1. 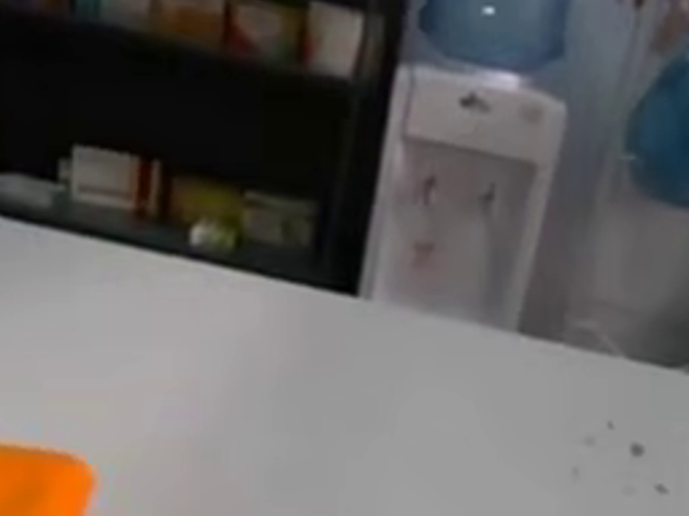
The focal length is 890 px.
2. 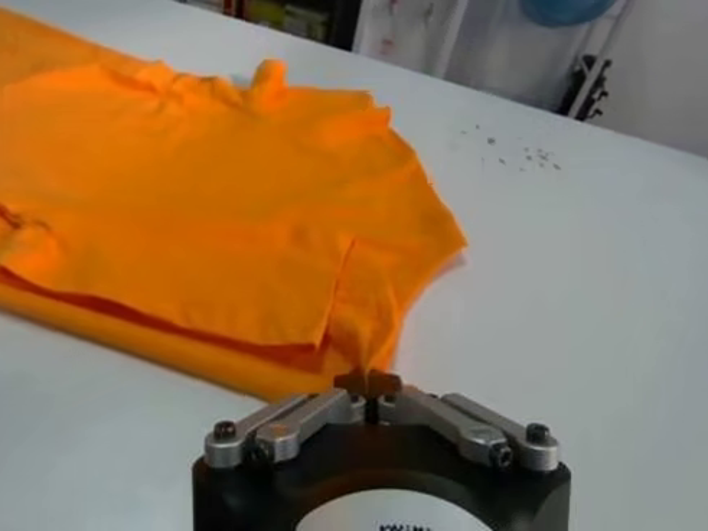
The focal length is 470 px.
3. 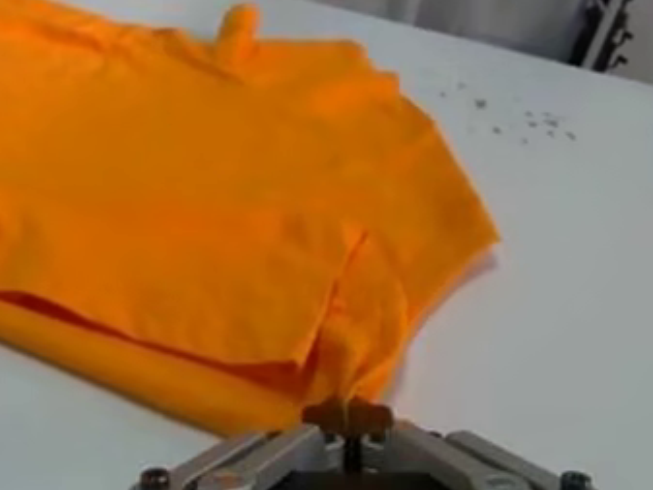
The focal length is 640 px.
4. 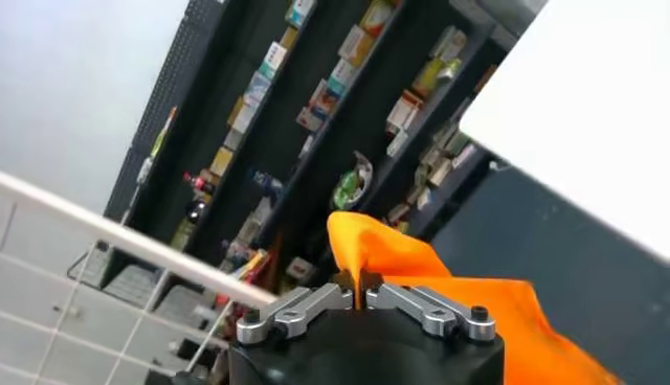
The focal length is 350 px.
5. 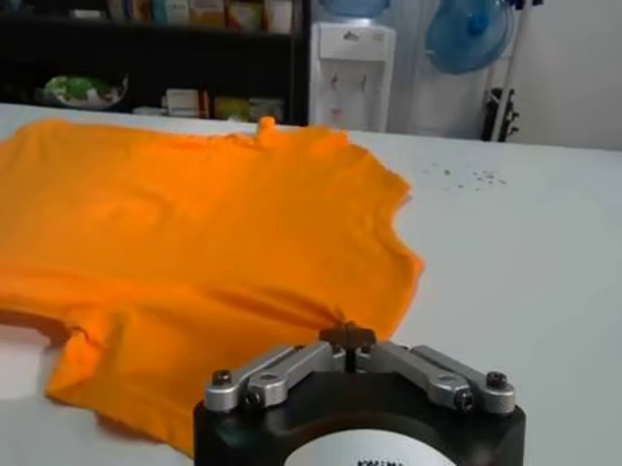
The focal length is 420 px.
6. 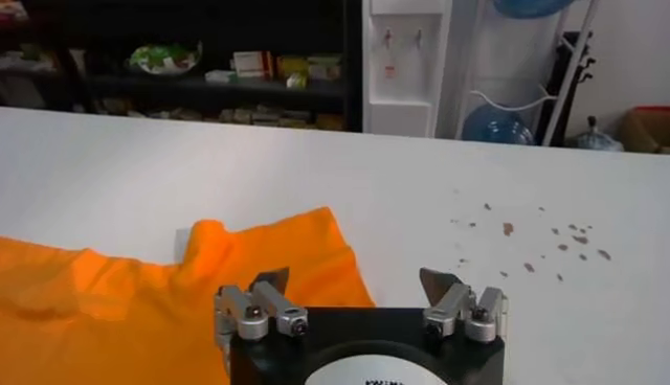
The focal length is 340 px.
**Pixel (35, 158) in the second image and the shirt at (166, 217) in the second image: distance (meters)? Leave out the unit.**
0.10

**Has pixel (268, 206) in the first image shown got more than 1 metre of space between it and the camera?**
Yes.

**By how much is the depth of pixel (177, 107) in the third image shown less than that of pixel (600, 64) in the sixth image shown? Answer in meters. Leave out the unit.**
1.10

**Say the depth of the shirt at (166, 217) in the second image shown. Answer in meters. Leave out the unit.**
0.29

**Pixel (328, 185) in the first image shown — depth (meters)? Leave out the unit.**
1.96

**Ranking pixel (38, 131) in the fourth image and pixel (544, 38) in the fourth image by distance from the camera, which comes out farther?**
pixel (38, 131) in the fourth image

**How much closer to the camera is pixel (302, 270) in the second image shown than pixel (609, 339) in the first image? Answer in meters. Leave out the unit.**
1.70

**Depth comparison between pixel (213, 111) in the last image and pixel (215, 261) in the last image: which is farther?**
pixel (213, 111) in the last image

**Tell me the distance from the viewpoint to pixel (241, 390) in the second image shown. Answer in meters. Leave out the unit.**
0.24

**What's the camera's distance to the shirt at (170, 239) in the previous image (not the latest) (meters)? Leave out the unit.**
0.38

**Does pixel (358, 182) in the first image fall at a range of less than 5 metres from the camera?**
Yes.

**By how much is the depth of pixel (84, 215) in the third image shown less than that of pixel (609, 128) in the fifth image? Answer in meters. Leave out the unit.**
1.58

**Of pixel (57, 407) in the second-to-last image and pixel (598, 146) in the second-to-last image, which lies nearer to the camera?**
pixel (57, 407) in the second-to-last image

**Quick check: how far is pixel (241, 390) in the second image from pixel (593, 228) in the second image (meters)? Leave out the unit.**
0.32

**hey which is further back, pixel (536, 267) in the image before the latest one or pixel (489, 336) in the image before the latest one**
pixel (536, 267) in the image before the latest one

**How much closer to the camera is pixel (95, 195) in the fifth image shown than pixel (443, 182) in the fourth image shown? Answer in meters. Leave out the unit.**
1.29

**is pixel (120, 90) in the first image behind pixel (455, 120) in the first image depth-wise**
Yes.

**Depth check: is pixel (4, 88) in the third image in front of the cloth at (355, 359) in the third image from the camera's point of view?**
No.

